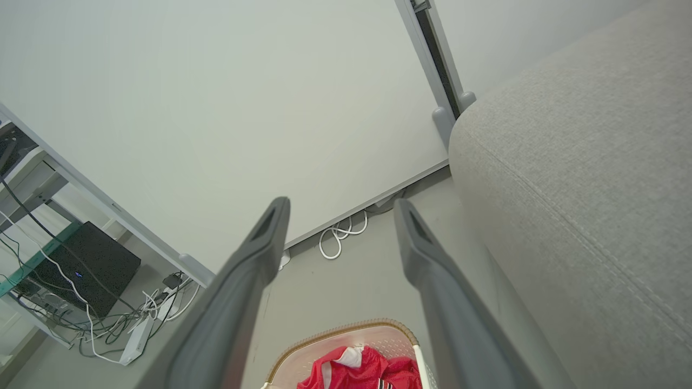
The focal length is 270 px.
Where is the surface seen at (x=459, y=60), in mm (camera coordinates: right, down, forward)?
(284, -325, 647)

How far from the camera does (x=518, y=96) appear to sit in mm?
347

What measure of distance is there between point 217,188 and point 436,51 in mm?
705

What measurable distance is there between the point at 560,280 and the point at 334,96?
0.589m

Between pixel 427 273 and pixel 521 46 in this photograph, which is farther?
pixel 521 46

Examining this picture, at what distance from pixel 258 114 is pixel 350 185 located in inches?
12.90

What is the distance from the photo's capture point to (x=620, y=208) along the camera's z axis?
7.22 inches

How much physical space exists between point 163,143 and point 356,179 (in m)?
0.540

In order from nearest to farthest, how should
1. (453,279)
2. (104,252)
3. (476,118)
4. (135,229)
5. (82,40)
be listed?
(453,279), (476,118), (82,40), (135,229), (104,252)

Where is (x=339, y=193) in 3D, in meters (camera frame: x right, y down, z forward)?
(-0.017, 0.007, 0.825)

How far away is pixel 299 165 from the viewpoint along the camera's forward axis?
760 millimetres

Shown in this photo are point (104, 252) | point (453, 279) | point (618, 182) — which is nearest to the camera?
point (453, 279)

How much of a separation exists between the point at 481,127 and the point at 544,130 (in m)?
0.095

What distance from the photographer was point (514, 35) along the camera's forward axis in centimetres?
62.3

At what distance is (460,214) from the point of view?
0.708 meters

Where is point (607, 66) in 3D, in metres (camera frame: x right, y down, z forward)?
(0.293, -0.139, 0.276)

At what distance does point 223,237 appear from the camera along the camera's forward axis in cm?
88.0

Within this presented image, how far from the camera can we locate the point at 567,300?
21.1 cm

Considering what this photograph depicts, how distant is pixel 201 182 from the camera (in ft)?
2.507

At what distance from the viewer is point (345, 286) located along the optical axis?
0.738 m

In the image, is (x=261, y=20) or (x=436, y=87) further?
(x=436, y=87)

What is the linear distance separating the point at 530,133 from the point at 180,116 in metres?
0.740

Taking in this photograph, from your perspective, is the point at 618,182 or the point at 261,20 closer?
the point at 618,182
